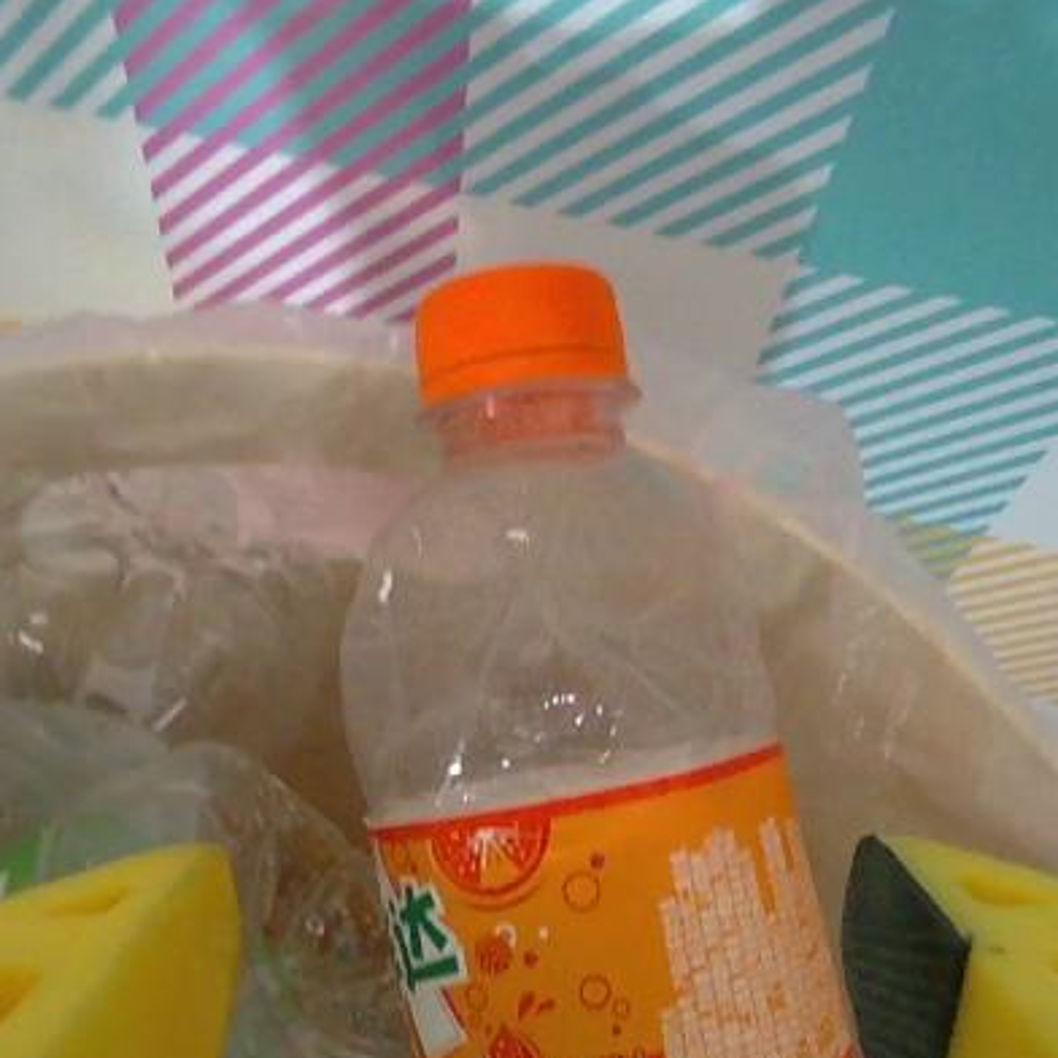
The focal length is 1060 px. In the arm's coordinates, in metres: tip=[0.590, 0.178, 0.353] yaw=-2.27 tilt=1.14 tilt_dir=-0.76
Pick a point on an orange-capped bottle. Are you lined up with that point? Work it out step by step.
Orange-capped bottle: at (568, 657)
Spot straight below the gripper: (514, 970)
Error right in the picture: about 0.006 m
Error up in the picture: about 0.034 m
Picture right, in the arm's axes = (cos(yaw), sin(yaw)) = (cos(-2.27), sin(-2.27)) = (-0.644, -0.765)
Picture up, in the arm's axes = (-sin(yaw), cos(yaw)) = (0.765, -0.644)
Move = error right * picture right + error up * picture up = 0.006 * (-0.644, -0.765) + 0.034 * (0.765, -0.644) = (0.022, -0.026) m
New position = tip + move = (0.590, 0.178) + (0.022, -0.026) = (0.612, 0.152) m
Distance to move = sqrt(0.022^2 + (-0.026)^2) = 0.034 m
Lined up (within 0.02 m)? 0.034 >= 0.02, so no
